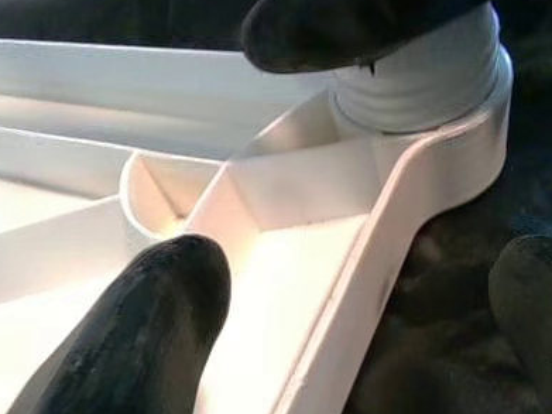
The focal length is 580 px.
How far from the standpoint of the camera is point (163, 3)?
324 mm

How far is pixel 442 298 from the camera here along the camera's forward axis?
0.517 ft

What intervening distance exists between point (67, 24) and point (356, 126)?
0.241m

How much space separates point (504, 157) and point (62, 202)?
0.531 ft

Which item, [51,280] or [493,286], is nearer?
[493,286]

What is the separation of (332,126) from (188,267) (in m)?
0.105

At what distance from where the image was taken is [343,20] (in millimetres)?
122

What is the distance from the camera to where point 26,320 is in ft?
0.643

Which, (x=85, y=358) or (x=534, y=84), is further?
(x=534, y=84)

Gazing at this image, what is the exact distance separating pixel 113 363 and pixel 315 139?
0.416ft

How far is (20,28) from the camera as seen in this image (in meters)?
0.363

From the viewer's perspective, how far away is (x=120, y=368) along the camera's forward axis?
0.064 metres

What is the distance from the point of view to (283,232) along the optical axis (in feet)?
0.596

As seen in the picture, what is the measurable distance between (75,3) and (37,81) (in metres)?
0.110

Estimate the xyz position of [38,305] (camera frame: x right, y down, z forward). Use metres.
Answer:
(-0.080, 0.034, 0.199)

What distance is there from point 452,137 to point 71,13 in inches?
10.85

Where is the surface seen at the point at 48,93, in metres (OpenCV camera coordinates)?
(-0.106, -0.053, 0.275)

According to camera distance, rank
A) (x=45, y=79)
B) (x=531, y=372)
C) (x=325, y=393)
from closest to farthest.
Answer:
(x=531, y=372) → (x=325, y=393) → (x=45, y=79)

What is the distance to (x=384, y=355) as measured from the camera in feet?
0.501

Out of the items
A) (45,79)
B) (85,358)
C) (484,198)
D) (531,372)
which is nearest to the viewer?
(85,358)

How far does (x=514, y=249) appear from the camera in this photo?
3.64 inches

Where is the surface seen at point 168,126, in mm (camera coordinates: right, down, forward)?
(-44, -33, 241)

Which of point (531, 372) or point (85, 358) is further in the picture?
point (531, 372)
